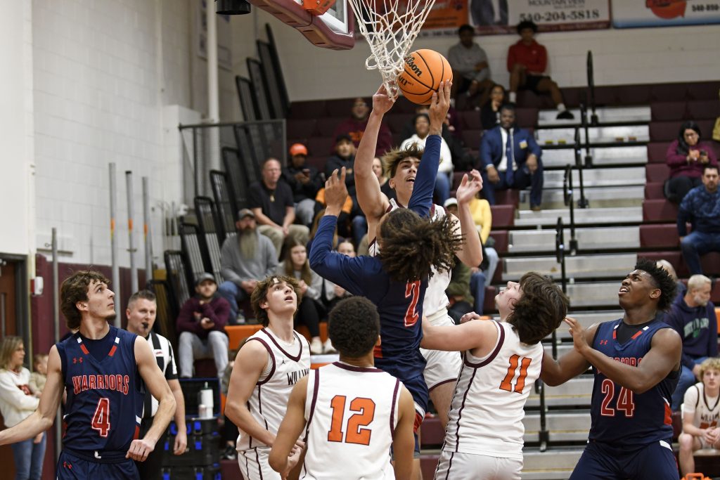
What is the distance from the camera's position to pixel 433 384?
5.96m

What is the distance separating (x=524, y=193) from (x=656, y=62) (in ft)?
13.4

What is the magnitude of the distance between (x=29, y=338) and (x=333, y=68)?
315 inches

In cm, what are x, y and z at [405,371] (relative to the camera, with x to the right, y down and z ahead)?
(23, 66, 526)

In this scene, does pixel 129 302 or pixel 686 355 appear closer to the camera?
pixel 129 302

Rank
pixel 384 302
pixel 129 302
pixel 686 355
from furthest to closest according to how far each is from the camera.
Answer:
pixel 686 355
pixel 129 302
pixel 384 302

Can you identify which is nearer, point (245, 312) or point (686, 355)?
point (686, 355)

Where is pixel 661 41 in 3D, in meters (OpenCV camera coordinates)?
(4.71, -3.10, 16.47)

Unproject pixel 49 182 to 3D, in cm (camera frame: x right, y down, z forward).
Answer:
(-327, -61, 1113)

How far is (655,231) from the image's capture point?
12.9 m

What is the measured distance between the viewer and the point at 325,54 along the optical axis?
17016 mm

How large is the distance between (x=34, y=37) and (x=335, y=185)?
7069 millimetres

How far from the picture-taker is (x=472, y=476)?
521 centimetres

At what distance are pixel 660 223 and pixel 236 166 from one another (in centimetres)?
550

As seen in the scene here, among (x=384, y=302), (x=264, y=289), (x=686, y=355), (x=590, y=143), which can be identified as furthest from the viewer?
(x=590, y=143)

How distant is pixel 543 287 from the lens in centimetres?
530

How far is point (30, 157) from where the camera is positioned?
1066cm

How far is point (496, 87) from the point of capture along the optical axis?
1473 cm

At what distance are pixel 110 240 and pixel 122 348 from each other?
6898 mm

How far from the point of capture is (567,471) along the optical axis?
32.0ft

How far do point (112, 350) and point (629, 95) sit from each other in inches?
476

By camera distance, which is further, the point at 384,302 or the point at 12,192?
the point at 12,192

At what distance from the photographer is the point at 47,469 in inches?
411
